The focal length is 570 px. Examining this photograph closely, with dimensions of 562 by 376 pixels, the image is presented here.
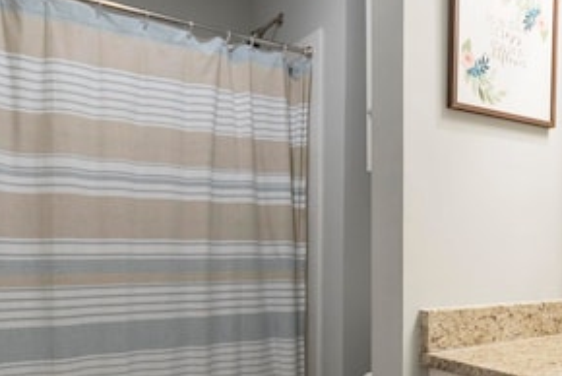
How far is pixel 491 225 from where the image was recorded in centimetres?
126

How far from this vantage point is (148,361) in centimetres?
213

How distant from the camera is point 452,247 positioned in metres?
1.21

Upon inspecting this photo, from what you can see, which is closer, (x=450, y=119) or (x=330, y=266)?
(x=450, y=119)

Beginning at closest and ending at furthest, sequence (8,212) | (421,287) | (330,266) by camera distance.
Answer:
(421,287)
(8,212)
(330,266)

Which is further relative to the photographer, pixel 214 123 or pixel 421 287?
pixel 214 123

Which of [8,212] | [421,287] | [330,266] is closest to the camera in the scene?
[421,287]

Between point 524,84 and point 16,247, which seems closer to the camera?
point 524,84

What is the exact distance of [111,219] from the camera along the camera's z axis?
2122 mm

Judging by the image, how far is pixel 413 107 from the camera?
3.89ft

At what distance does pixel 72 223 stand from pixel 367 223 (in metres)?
1.10

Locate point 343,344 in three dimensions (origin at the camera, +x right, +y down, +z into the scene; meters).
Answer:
(0.27, 0.64, 2.28)

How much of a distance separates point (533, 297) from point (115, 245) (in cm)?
144

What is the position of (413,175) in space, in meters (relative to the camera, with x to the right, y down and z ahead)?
(0.29, -0.03, 1.18)

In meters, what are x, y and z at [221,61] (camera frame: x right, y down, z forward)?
(-0.21, -0.50, 2.31)

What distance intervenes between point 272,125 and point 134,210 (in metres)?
0.64

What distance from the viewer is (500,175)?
1.28 meters

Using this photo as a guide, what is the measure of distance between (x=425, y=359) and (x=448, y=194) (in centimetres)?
36

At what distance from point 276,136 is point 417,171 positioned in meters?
1.27

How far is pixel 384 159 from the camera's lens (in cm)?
123

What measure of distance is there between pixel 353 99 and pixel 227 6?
113 cm

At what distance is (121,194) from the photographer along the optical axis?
7.02 feet

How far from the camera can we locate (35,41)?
6.79 feet
